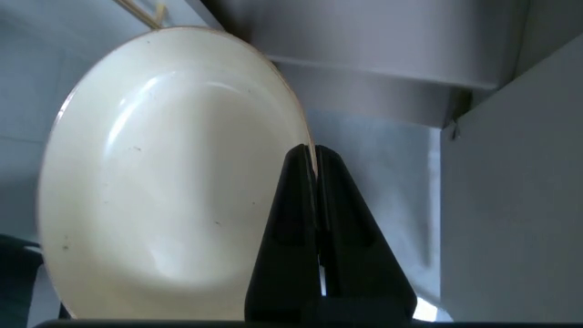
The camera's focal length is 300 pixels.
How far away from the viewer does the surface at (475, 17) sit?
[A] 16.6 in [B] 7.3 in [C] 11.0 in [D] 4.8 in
A

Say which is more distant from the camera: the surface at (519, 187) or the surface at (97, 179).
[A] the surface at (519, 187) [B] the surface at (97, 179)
A

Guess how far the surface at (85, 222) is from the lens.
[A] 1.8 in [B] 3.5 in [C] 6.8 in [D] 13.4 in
C

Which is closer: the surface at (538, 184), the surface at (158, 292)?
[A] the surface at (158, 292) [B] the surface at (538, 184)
A

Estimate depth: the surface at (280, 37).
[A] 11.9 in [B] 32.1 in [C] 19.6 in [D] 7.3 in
C

